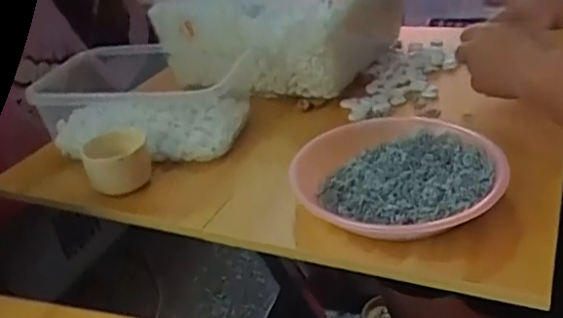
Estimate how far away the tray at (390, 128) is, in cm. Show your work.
Opposite edges: (289, 178), (510, 178)
True size ~ 20.4 cm
Apparent size = 510 - 289 = 221 px
Focal length ~ 590 px
Depth = focal length * true size / apparent size = 590 * 20.4 / 221 = 54.5 cm
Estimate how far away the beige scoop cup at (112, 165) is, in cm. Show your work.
Opposite edges: (81, 159), (151, 159)
True size ~ 7.5 cm
Apparent size = 151 - 81 = 70 px
Depth = focal length * true size / apparent size = 590 * 7.5 / 70 = 63.2 cm
